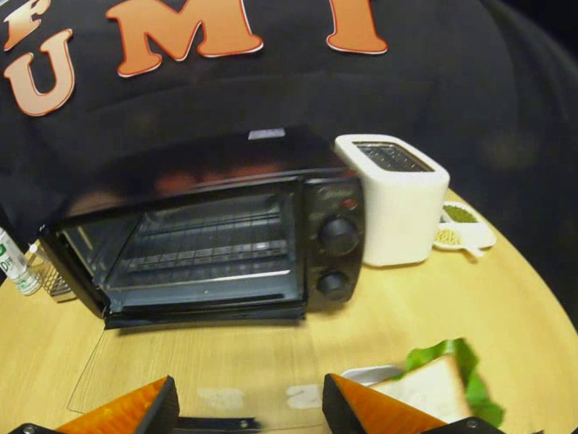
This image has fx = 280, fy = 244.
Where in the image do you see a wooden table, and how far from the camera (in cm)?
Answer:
(x=30, y=360), 23cm
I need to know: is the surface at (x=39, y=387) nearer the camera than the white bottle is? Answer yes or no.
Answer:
Yes.
